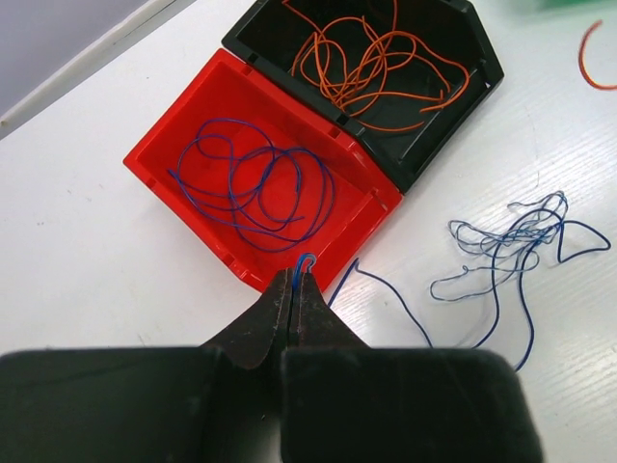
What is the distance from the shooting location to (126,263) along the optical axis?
367mm

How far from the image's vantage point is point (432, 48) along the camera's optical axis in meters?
0.300

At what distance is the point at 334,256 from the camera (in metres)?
0.279

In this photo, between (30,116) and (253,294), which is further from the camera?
(30,116)

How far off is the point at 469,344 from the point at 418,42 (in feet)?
0.792

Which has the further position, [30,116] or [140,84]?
[30,116]

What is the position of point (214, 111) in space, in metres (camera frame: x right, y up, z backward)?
(-0.080, 0.104, -0.310)

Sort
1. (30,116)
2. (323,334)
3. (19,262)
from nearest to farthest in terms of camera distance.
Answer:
(323,334), (19,262), (30,116)

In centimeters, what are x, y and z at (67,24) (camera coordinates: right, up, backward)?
(-26.9, 23.5, -41.3)

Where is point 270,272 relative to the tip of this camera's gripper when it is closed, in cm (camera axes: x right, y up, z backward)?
(-2.9, -1.4, -16.9)

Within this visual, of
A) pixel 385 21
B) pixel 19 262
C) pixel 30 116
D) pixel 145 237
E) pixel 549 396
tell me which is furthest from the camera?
pixel 30 116

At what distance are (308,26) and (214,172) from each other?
15.2 cm

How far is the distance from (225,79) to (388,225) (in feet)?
0.576

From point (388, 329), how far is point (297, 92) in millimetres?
191

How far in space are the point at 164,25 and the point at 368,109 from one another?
259 mm

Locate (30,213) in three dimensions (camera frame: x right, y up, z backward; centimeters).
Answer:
(-30.8, 2.6, -41.0)

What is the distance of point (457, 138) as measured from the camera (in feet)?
1.023

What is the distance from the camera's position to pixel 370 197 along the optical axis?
0.903ft

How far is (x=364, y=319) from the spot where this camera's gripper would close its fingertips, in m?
0.169

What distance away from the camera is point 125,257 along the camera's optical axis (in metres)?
0.369

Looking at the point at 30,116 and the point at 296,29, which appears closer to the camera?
the point at 296,29

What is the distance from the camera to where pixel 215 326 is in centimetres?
33.3

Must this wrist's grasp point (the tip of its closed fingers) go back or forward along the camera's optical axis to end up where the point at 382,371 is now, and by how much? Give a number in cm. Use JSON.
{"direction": "back", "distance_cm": 11.7}

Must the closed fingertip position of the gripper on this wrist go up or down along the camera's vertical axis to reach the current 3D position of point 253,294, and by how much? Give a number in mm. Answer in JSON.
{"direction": "down", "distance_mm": 34}

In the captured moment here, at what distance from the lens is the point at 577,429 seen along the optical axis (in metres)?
0.256

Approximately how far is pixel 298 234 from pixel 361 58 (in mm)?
168

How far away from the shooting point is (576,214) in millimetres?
280
